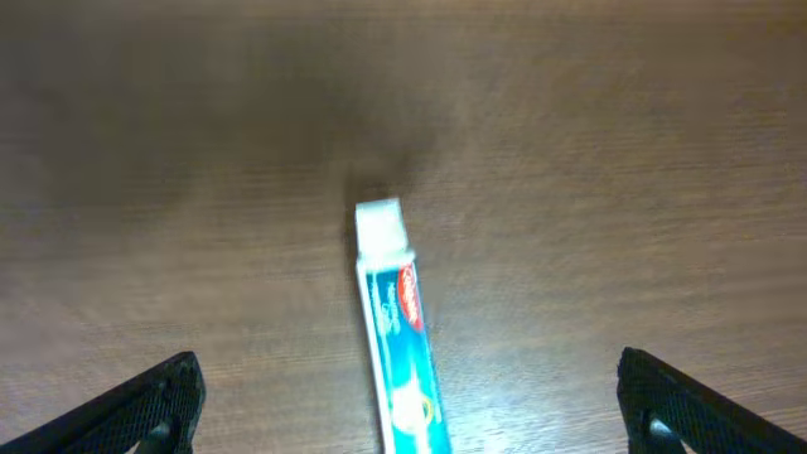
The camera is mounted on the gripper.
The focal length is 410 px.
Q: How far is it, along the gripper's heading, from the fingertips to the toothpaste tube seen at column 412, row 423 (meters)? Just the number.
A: 0.033
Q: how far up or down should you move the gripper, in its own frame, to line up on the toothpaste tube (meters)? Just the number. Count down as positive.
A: +0.055
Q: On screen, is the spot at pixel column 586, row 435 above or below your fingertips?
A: below
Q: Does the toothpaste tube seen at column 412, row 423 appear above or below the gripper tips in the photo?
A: below
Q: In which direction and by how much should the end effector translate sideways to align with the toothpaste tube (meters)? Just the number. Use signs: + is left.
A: -0.005
